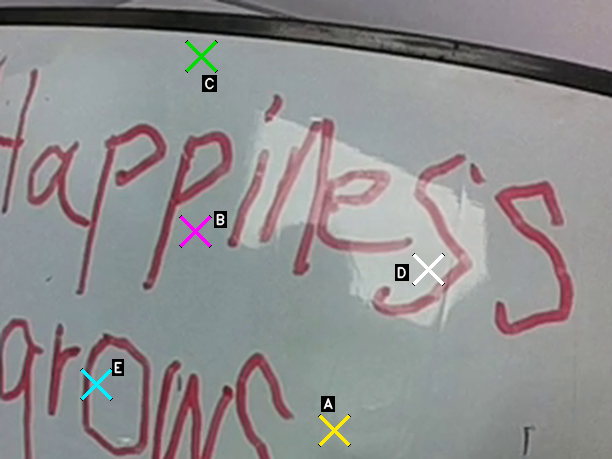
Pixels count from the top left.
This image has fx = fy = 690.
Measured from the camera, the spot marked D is 15.2cm away.
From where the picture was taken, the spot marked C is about 16.8cm away.
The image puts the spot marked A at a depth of 16.0cm.
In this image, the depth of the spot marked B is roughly 17.0cm.
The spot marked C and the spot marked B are 4.4cm apart.
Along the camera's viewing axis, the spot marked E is 18.1cm out.
